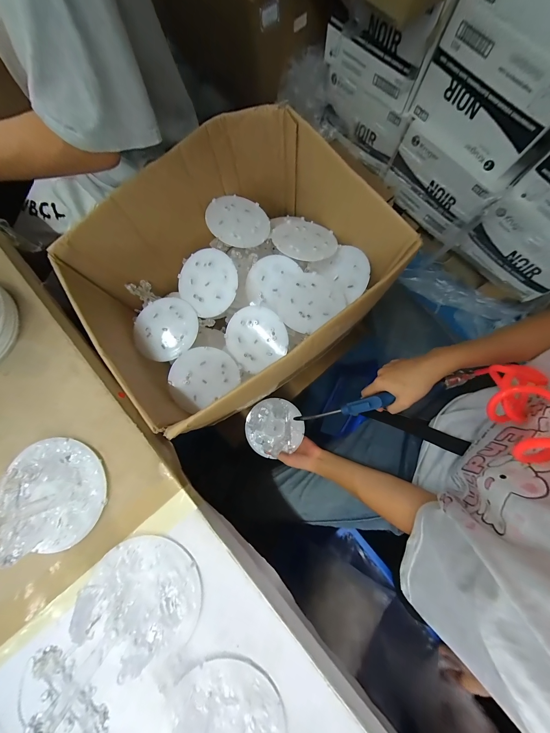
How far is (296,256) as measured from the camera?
19.91 inches

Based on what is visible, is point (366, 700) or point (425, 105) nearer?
point (366, 700)

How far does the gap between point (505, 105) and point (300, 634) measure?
1.248 meters

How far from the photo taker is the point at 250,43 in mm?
1111

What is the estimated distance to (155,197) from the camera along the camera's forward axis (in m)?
0.476

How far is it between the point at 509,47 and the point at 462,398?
900 millimetres

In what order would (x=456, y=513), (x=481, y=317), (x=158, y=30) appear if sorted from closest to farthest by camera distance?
(x=456, y=513)
(x=158, y=30)
(x=481, y=317)

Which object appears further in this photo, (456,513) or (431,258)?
(431,258)

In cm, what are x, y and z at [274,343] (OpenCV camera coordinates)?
(0.0, -4.4, 50.1)

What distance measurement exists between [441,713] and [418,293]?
1.226 meters

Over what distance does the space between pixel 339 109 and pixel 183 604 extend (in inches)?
62.20

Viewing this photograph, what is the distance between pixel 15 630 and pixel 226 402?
35.8 centimetres

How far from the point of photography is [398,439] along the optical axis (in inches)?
20.63

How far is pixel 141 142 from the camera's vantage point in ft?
1.222

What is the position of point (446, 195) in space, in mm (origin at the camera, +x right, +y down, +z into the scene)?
(623, -620, 962)

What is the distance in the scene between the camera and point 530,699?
16.0cm

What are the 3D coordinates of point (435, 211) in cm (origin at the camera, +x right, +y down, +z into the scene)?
(62.2, -59.9, 102.6)

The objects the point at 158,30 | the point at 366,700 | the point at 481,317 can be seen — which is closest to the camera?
the point at 366,700

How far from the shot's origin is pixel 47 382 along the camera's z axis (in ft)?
1.179

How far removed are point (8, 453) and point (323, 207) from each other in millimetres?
647

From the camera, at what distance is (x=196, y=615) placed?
1.002ft

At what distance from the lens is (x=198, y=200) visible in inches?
21.41
